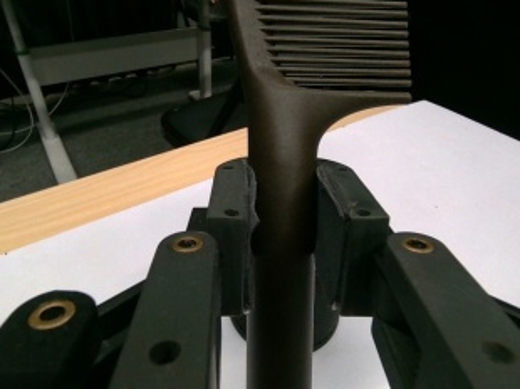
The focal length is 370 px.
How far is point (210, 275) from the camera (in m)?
0.06
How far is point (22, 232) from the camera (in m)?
0.34
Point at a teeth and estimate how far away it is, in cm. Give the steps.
Pixel: (334, 31)
Edge pixels: (265, 40), (406, 40)
Apparent size = 406 - 265 = 141 px
Physical size ~ 4.3 cm
Distance = focal length * physical size / apparent size = 370 * 4.3 / 141 = 11.3 cm
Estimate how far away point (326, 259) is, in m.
0.09
